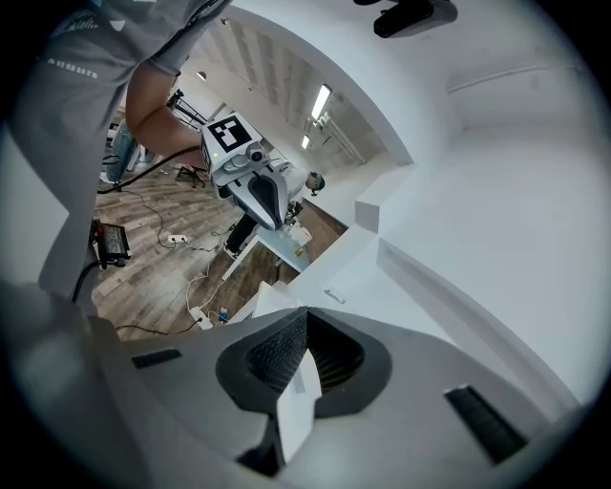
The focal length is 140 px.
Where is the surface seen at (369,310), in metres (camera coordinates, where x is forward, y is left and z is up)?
(0.838, -0.406, -0.442)

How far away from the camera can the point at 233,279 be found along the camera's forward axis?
1604 millimetres

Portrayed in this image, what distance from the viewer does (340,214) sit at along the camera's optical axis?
1871 millimetres

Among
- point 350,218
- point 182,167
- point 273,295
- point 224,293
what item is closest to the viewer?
point 273,295

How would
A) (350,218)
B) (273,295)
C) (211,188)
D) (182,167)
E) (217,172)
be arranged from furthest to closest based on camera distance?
(211,188)
(182,167)
(350,218)
(273,295)
(217,172)

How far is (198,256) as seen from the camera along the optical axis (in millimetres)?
1395

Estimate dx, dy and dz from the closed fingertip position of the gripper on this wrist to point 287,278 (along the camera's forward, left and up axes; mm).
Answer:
(2044, 282, -497)

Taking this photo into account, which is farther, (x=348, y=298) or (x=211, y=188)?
(x=211, y=188)

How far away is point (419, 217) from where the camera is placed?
0.808 metres

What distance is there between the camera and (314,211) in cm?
333.9

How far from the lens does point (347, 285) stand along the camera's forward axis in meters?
1.065

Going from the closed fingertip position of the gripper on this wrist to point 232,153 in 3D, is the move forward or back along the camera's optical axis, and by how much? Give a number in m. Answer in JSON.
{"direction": "forward", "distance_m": 0.068}

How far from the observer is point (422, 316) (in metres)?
0.570

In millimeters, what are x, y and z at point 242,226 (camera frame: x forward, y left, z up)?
(1768, 836, 200)

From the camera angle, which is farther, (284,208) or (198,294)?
(198,294)

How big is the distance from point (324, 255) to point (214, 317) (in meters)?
1.147

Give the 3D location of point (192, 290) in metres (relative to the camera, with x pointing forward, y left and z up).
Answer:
(1.070, 1.032, -0.438)

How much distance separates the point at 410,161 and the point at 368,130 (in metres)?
1.925

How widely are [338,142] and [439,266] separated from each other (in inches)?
118.08

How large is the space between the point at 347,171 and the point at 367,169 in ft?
3.413

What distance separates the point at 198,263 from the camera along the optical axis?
4.388 ft

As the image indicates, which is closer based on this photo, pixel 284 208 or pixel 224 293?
pixel 284 208

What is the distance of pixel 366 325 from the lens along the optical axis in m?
0.075

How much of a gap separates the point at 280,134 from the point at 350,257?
18.799 feet

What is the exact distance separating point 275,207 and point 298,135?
19.795ft

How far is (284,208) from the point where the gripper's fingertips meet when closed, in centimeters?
16.3

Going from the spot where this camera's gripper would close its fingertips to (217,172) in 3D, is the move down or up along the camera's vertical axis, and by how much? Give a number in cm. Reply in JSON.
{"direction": "up", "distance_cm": 15.9}
